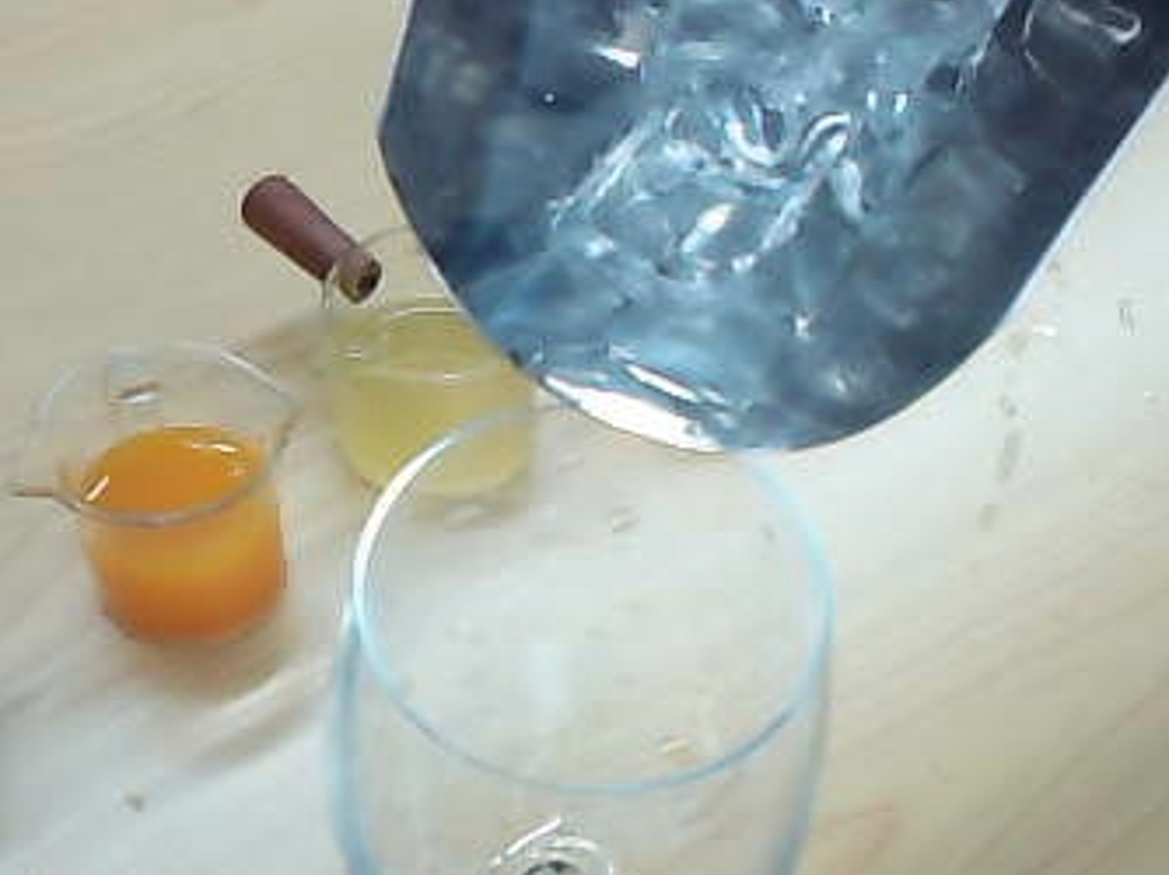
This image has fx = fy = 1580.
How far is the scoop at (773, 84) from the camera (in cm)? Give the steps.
True size ≈ 11.0 cm
Edge pixels: (393, 84), (1160, 84)
Size in the image = 1160 - 393 = 767 px
Depth = focal length * true size / size in the image = 1580 * 11.0 / 767 = 22.7 cm
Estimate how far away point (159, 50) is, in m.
0.570
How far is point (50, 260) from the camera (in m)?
0.505
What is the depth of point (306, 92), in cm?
56.7
